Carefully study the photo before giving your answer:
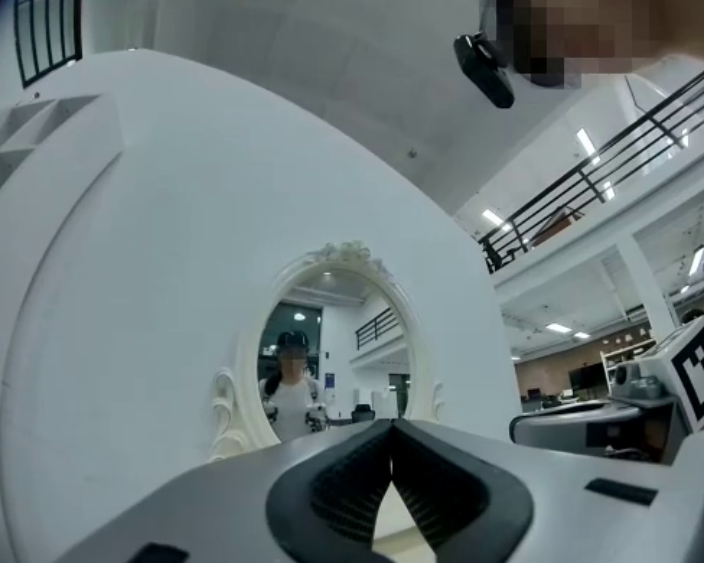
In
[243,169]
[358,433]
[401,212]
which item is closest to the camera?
[358,433]

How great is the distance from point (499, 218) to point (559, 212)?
6.736 ft

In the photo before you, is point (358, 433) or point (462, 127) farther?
point (462, 127)

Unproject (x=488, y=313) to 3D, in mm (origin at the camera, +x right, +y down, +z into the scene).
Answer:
(688, 153, 961)

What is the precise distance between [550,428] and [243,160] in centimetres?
106.3

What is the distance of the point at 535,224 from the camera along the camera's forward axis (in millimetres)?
2791

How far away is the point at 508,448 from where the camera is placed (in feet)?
0.175

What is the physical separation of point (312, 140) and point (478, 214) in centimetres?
485.5

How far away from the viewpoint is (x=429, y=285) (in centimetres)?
84.4

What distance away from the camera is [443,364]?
0.666 metres

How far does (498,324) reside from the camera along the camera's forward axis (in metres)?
0.970

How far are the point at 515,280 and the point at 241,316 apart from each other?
3.638 meters

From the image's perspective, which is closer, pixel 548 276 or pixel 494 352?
pixel 494 352

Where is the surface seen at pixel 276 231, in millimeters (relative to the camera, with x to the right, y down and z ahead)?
(-234, -155, 670)

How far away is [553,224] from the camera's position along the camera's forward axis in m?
2.433

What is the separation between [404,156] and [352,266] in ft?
14.607

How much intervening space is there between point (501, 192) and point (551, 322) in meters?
3.244

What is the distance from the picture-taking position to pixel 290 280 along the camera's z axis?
58.7cm

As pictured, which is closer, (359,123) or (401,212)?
(401,212)

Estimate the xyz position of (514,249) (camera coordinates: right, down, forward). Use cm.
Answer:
(272.6, -63.6, 311.3)

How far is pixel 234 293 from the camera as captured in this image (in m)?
0.530

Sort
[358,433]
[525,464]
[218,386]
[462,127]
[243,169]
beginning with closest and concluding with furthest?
1. [525,464]
2. [358,433]
3. [218,386]
4. [243,169]
5. [462,127]

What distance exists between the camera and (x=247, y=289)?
54.6 centimetres
